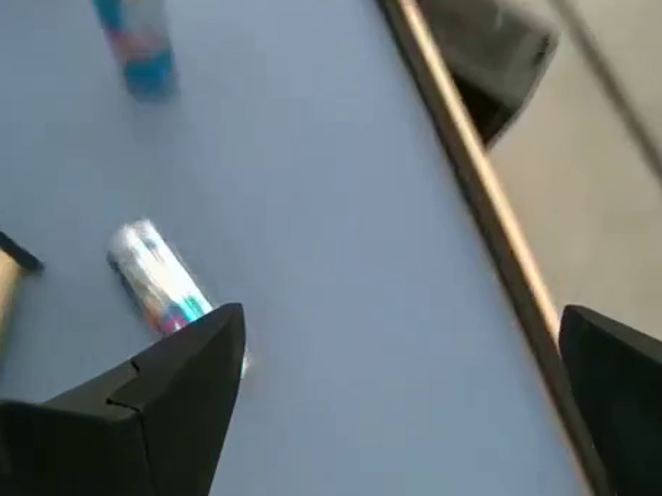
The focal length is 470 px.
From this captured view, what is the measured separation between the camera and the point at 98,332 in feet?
1.28

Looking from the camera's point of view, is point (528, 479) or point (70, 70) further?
point (70, 70)

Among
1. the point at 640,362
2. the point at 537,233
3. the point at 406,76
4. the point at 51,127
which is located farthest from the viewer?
the point at 537,233

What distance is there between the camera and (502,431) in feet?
1.25

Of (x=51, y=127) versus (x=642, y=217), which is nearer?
(x=51, y=127)

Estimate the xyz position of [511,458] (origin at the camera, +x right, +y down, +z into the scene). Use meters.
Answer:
(0.149, 0.173, 0.372)

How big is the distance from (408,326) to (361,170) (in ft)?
0.55

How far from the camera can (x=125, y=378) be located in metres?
0.07

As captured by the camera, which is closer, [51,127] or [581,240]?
[51,127]

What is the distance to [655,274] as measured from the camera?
1.34 m

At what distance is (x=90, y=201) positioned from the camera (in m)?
0.43

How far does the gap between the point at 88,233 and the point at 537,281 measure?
41.1 centimetres

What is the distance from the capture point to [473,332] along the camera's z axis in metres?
0.42

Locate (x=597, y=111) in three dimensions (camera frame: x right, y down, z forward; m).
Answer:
(0.943, -0.484, 1.573)

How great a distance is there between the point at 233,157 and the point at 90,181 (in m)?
0.13

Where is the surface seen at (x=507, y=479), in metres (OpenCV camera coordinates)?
(0.142, 0.187, 0.366)

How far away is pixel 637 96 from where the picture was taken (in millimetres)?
1650

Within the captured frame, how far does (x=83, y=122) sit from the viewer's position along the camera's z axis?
0.45 metres

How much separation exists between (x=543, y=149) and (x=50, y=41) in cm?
139.1

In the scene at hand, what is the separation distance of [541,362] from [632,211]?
50.86 inches

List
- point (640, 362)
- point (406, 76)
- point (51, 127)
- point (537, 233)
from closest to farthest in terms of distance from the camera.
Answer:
point (640, 362) < point (51, 127) < point (406, 76) < point (537, 233)

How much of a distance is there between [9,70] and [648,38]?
219.3cm

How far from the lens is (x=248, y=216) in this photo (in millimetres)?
445
